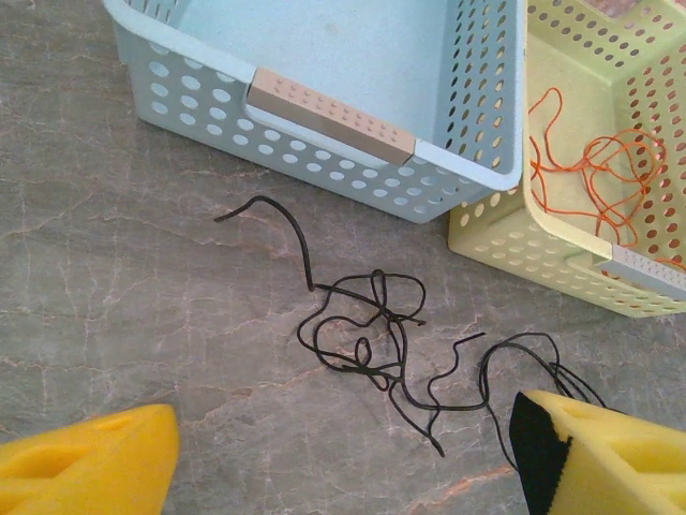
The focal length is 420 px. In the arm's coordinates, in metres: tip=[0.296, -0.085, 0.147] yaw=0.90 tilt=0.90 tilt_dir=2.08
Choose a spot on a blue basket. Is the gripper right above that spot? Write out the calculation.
Blue basket: pixel (415, 81)
Spot straight below the gripper: (230, 415)
Error right in the image ≈ 0.122 m
Error up in the image ≈ 0.246 m
Image right, in the arm's axes = (cos(yaw), sin(yaw)) = (cos(0.90), sin(0.90)) = (0.622, 0.783)
Image up, in the arm's axes = (-sin(yaw), cos(yaw)) = (-0.783, 0.622)
Move = error right × image right + error up × image up = 0.122 × (0.622, 0.783) + 0.246 × (-0.783, 0.622) = (-0.117, 0.249) m
Goal = tip + move = (0.296, -0.085) + (-0.117, 0.249) = (0.179, 0.164) m
Length of the move = √((-0.117)² + 0.249²) = 0.275 m
Lined up (within 0.02 m)? 0.275 ≥ 0.02, so no
